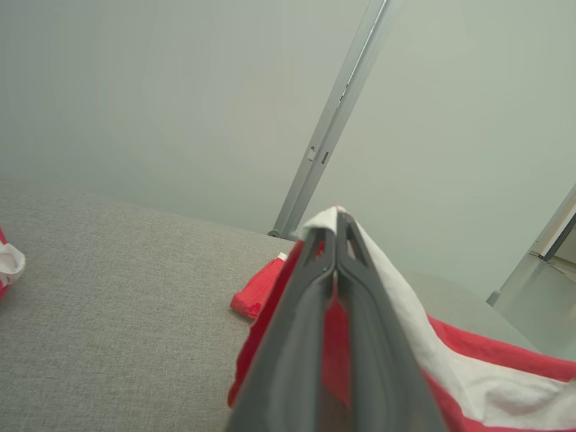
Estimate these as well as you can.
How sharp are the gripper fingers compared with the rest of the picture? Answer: The gripper fingers look blurry close to the camera, while the surface behind them is clearer.
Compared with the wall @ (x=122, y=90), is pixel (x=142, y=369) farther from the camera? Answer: no
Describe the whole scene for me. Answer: A dark gripper points forward over a grey, fabric-like surface, with red and white cloth at its tips and spreading to the right. Another bit of red and white material shows at the left edge. Behind the surface are pale, plain panels with a slanted metal strip between them.
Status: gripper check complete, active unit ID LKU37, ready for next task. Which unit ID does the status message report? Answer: LKU37
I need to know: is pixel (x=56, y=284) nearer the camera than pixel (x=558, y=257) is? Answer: yes
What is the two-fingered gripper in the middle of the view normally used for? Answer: It is normally used for grasping and moving objects.
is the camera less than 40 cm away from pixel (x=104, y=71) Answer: no
